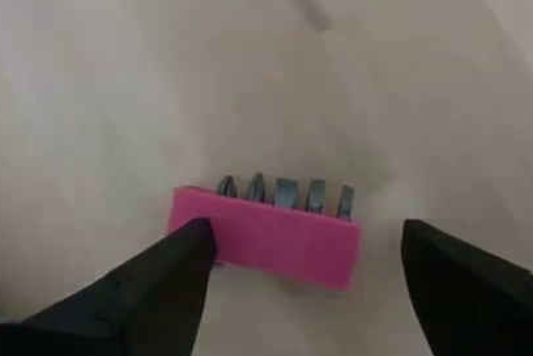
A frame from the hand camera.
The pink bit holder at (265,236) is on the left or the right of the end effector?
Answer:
I'm going with left.
